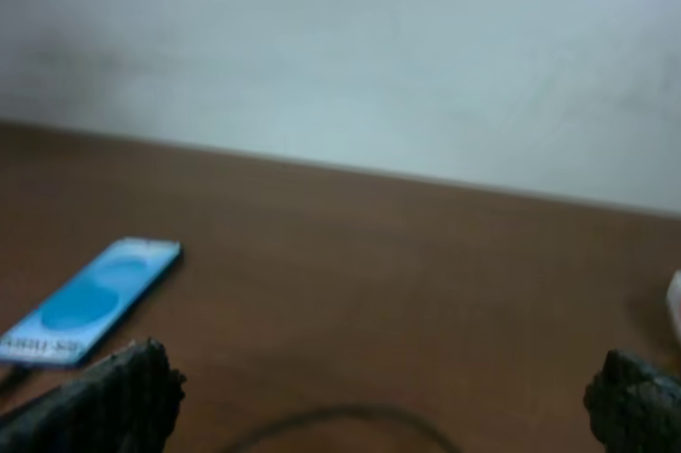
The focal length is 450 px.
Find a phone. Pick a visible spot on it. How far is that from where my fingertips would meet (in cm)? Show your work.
Where the fingertips would meet: at (387, 367), depth ≈ 9.5 cm
Phone: at (53, 337), depth ≈ 33.6 cm
Forward = object depth - fingertip depth = 33.6 - 9.5 = 24.1 cm
Right of the fingertips ≈ -25.4 cm
Down from the fingertips ≈ 6.7 cm
Straight-line distance = √(forward² + right² + down²) = √(24.1² + (-25.4)² + 6.7²) = 35.6 cm
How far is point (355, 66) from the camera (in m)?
0.61
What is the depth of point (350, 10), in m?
0.58
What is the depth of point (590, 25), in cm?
51.1
